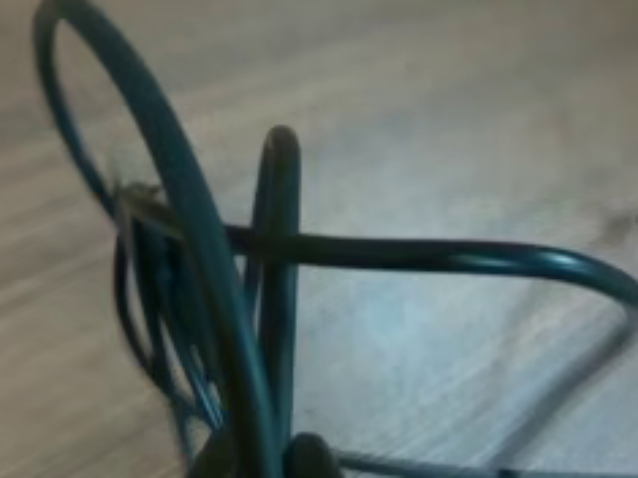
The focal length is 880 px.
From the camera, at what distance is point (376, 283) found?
34.2 centimetres

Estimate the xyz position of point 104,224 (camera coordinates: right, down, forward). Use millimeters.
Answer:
(-71, -5, 290)

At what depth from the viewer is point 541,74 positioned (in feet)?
1.418

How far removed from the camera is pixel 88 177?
28.6 centimetres

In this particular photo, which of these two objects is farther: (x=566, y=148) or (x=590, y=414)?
(x=566, y=148)

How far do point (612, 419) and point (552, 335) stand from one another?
4.4 centimetres

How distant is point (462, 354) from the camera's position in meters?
0.355

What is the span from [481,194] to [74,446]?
20.5 cm

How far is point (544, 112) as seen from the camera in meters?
0.424

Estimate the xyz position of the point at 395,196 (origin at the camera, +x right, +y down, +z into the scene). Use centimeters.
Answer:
(3.0, -1.8, 36.0)

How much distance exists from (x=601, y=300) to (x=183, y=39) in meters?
0.220

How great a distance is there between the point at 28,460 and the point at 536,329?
0.704 ft

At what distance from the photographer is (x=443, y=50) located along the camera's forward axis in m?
0.401

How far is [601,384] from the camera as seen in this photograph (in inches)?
15.36

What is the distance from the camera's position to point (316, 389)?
1.034ft

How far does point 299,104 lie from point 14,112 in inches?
4.46

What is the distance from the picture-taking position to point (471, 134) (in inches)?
15.47

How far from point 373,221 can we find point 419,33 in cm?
10.0

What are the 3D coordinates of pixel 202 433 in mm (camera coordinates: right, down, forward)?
(-38, 62, 289)
